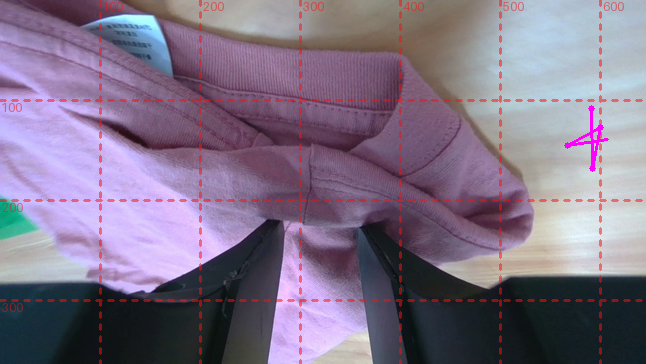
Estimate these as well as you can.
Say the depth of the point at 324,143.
4.6 inches
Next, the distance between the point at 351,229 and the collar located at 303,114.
2.0 inches
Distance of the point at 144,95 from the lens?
4.5 inches
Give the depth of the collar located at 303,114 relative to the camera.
4.4 inches
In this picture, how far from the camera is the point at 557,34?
3.1 inches
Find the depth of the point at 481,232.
4.6 inches
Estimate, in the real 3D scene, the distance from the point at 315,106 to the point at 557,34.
2.7 inches
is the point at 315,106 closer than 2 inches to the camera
no
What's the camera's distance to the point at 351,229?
5.2 inches
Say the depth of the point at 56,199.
7.3 inches
